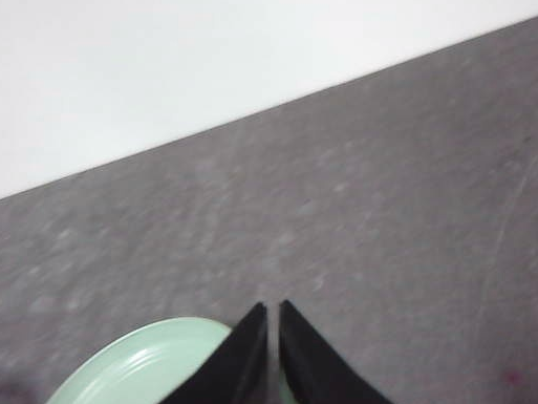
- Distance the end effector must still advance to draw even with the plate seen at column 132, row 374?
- 22.0 cm
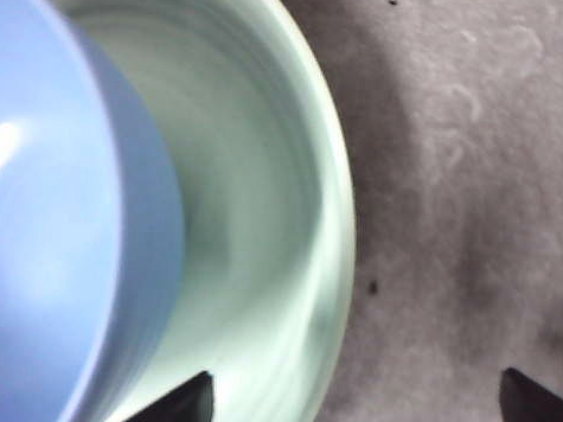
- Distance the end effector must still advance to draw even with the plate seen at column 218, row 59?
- 7.6 cm
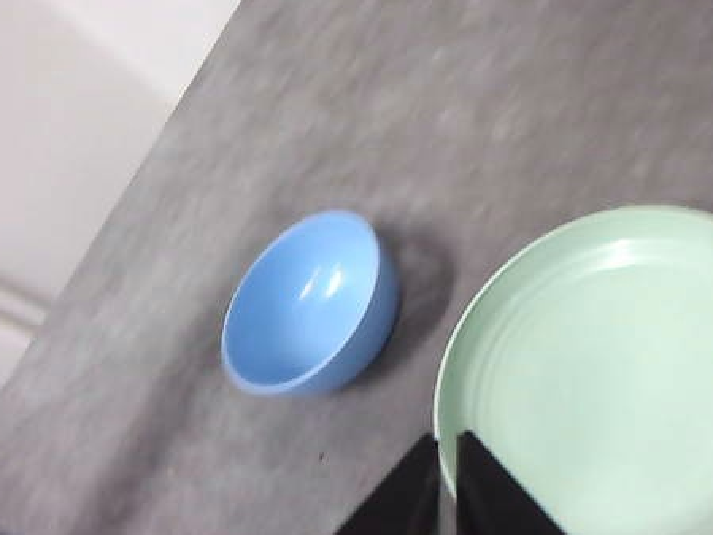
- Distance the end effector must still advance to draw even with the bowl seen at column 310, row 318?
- 37.9 cm
